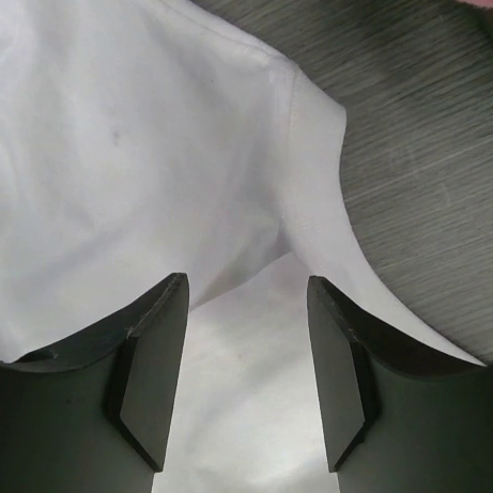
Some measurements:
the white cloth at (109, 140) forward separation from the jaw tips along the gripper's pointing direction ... 2.9 inches
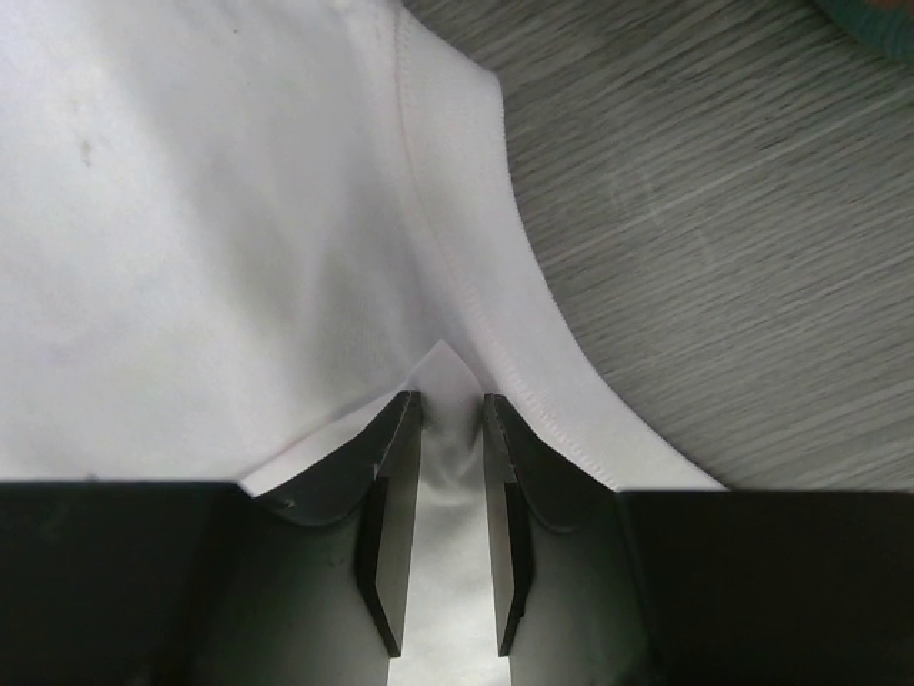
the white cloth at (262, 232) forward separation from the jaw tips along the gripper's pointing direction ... 1.2 inches
